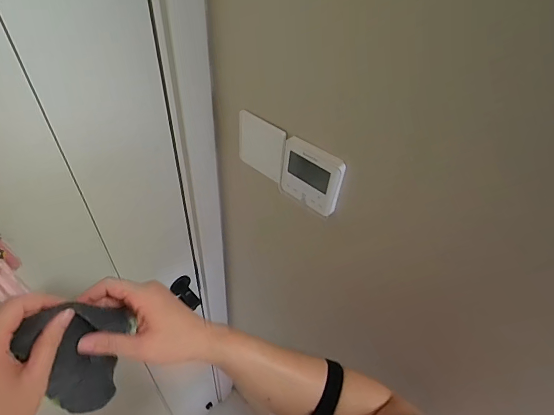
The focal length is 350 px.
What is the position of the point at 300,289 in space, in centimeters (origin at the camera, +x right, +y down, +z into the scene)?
(4.1, 15.3, 66.6)

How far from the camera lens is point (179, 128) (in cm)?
51.3

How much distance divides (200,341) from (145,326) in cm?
6.3

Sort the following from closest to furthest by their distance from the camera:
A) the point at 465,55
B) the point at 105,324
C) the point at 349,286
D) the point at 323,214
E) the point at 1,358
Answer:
the point at 1,358 < the point at 105,324 < the point at 465,55 < the point at 323,214 < the point at 349,286

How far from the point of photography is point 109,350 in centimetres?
34.3

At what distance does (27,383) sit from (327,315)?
0.471 m

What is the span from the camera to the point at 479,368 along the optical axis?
17.78 inches

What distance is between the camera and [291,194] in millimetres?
508

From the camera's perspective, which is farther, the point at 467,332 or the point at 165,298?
the point at 467,332

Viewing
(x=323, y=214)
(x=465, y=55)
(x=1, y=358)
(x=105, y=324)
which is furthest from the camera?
(x=323, y=214)

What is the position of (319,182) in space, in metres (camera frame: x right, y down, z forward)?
(0.053, -0.032, 0.453)

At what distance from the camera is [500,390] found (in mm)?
442

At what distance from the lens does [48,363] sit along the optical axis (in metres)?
0.298

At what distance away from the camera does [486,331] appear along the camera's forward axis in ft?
1.348

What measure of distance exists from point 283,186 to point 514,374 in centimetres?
34.5

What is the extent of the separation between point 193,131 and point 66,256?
0.280 meters

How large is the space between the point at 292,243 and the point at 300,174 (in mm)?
204

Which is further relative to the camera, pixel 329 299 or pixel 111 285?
pixel 329 299

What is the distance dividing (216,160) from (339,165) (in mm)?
277

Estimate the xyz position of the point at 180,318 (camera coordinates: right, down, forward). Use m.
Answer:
(-0.108, 0.123, 0.380)

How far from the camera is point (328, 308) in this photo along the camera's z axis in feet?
2.068

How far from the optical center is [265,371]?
15.83 inches

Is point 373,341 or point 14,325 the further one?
point 373,341
